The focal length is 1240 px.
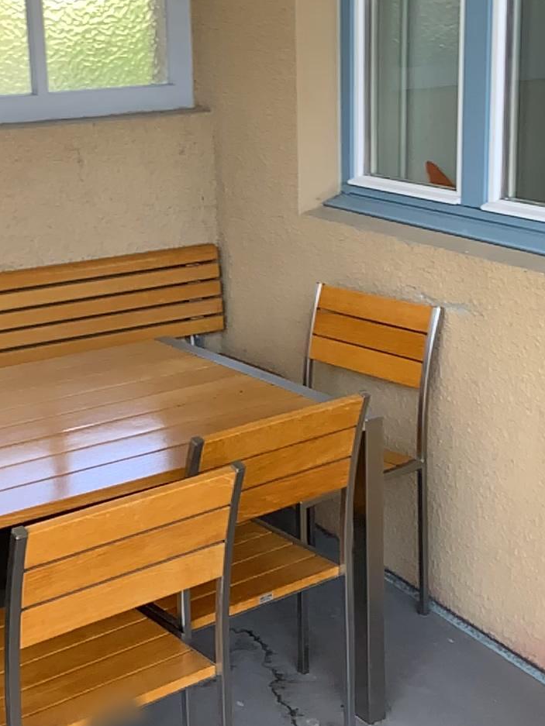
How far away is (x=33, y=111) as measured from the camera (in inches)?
154

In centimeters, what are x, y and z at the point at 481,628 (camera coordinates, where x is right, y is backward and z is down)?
(54, -333, 69)

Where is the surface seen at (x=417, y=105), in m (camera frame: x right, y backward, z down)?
(0.47, -4.05, -0.84)

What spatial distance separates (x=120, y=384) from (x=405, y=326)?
823 mm

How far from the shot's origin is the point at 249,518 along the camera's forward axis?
9.48 ft

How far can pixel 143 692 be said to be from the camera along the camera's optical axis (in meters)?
2.18

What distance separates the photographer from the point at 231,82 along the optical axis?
4.02 metres

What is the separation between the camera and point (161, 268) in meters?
4.16

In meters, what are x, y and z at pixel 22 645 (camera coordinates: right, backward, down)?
(-0.43, -2.14, 0.49)

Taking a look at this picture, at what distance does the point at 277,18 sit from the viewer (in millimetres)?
3767

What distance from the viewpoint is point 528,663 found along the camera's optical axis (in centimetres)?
317

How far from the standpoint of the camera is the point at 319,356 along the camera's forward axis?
11.6ft

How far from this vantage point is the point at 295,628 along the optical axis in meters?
3.35
